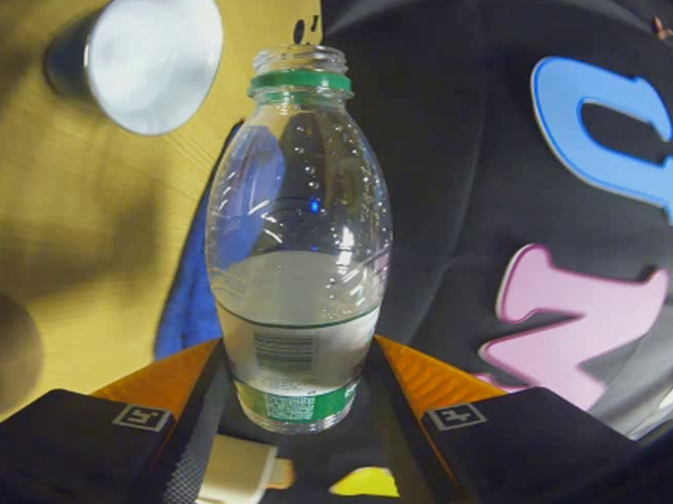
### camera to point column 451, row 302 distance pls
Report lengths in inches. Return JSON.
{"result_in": 15.1}

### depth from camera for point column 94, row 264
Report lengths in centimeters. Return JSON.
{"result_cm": 13.8}

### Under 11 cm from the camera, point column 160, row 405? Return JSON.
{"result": true}

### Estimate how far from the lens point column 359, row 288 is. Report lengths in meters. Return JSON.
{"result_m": 0.102}

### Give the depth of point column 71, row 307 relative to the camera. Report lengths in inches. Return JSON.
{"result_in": 4.8}

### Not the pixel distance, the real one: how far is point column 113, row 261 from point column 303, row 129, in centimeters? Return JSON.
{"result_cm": 15.2}

